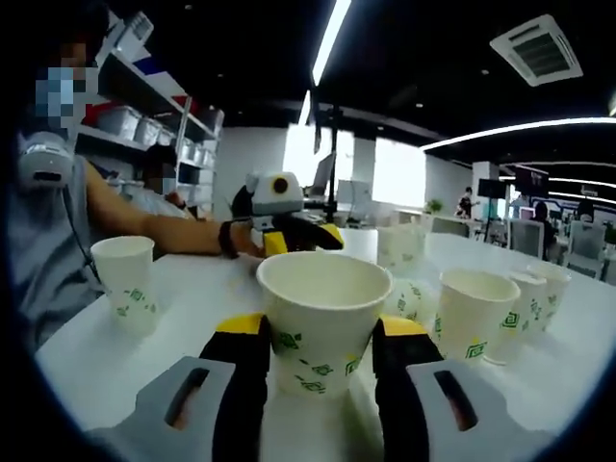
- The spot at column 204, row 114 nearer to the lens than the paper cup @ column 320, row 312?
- no
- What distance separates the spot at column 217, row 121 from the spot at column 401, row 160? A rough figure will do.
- approx. 4.3 m
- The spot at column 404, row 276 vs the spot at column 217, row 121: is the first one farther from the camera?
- no
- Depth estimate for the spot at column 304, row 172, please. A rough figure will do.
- approx. 4.5 m
